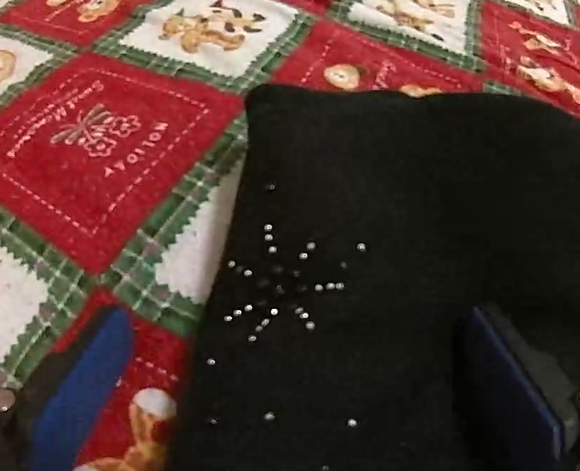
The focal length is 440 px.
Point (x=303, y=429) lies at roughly 9 cm from the camera.
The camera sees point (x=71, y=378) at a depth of 8 cm.
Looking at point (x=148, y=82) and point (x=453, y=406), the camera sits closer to point (x=453, y=406).
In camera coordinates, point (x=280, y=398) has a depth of 10 cm.
